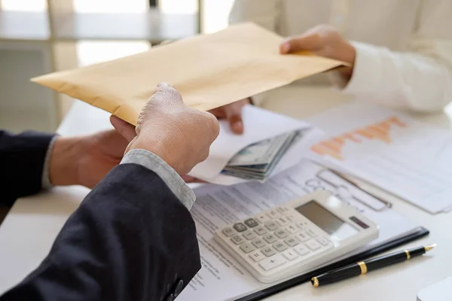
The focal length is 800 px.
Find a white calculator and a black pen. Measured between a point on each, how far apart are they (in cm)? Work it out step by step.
White calculator: pixel (296, 235), depth ≈ 67.4 cm
Black pen: pixel (368, 266), depth ≈ 65.6 cm
Offset across the image ≈ 6.2 cm
Depth offset = 67.4 - 65.6 = 1.8 cm
Total distance = sqrt(offset across the image^2 + depth offset^2) = sqrt(6.2^2 + 1.8^2) = 6.5 cm
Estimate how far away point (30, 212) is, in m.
0.741
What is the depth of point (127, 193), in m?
0.564
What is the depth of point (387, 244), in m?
0.686
